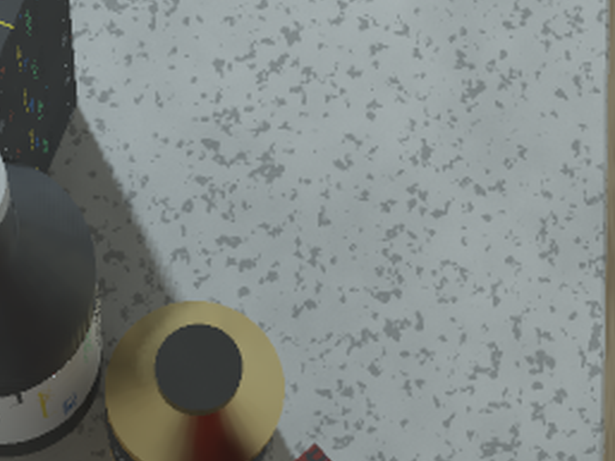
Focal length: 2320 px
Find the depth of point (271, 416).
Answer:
32.8 inches
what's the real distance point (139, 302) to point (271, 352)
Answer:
4.9 inches
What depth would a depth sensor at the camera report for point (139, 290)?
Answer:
37.5 inches
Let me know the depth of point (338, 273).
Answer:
37.8 inches
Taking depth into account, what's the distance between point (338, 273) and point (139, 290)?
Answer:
3.2 inches
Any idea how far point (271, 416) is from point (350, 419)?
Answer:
4.6 inches
